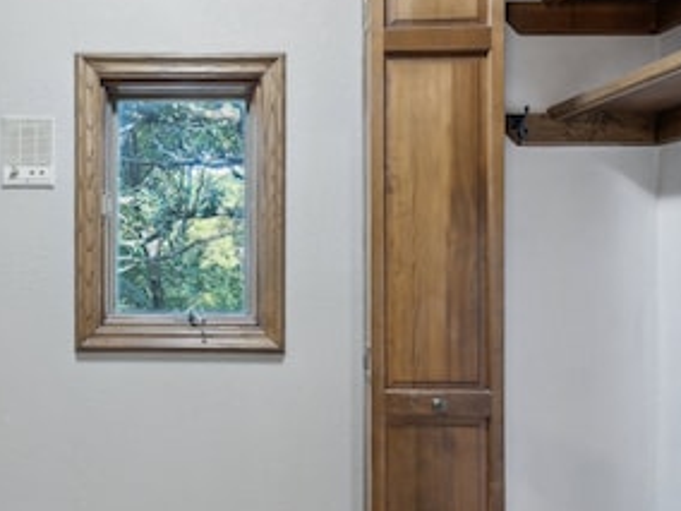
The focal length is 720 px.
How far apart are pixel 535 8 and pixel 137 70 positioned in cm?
123

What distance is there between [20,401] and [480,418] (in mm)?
1349

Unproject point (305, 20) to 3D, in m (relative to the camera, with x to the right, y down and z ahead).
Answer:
(-0.13, -0.73, 2.31)

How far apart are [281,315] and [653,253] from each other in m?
1.15

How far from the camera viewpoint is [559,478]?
94.1 inches

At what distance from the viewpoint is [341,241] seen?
2.31m

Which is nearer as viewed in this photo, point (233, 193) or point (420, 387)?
point (420, 387)

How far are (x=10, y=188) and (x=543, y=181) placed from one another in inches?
65.2

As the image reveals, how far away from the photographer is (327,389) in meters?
2.28

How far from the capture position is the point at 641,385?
2443mm

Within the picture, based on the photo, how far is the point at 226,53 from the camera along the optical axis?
225 centimetres

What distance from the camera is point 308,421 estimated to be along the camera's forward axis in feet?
7.44

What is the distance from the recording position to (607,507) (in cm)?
241

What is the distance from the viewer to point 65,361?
6.97 feet

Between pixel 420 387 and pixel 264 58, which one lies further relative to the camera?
pixel 264 58

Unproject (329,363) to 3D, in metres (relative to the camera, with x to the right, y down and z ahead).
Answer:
(-0.05, 0.34, 2.28)

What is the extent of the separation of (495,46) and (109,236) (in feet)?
4.09

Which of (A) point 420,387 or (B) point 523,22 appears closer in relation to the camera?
(A) point 420,387

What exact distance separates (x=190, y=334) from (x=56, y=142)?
29.1 inches

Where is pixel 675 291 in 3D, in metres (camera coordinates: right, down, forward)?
(0.95, 0.11, 2.40)

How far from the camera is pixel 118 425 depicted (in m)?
2.15
